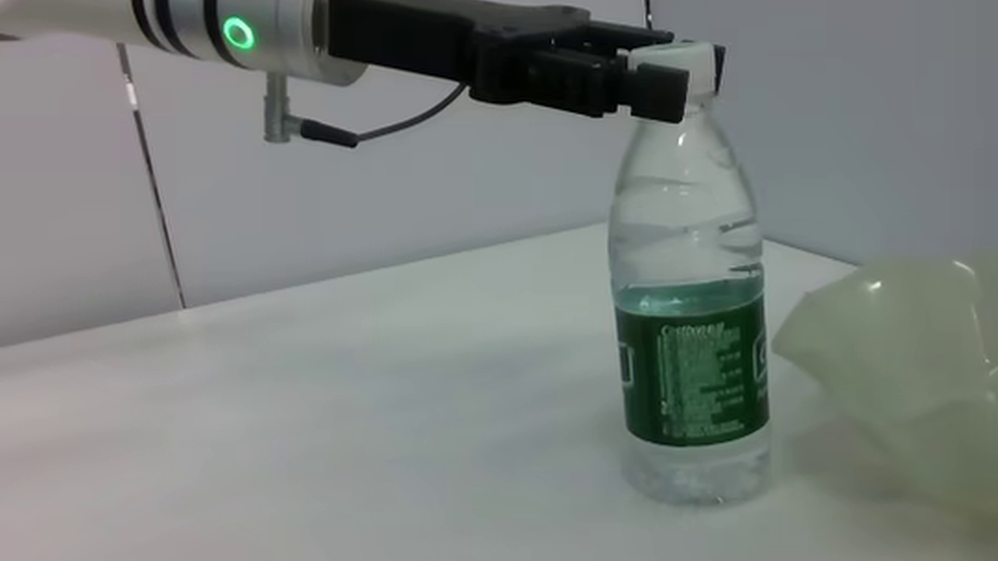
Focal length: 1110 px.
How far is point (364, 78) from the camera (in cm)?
83.5
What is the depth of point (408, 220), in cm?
87.8
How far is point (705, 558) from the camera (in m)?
0.409
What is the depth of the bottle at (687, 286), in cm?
43.0
